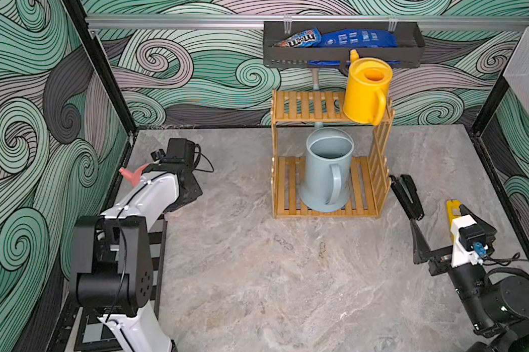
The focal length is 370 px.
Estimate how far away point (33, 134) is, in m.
0.81
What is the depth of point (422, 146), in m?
1.19
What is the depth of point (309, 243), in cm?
96.5
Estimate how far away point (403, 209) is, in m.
1.03
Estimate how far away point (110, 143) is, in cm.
115.1
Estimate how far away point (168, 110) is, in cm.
121.7
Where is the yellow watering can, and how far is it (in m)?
(364, 102), 0.792 m
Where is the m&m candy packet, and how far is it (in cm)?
(311, 38), 93.1 cm
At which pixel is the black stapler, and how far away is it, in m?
(405, 189), 1.054 m
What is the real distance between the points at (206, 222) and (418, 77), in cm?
76.7
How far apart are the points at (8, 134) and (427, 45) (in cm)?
105.3
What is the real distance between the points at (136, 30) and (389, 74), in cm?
70.0
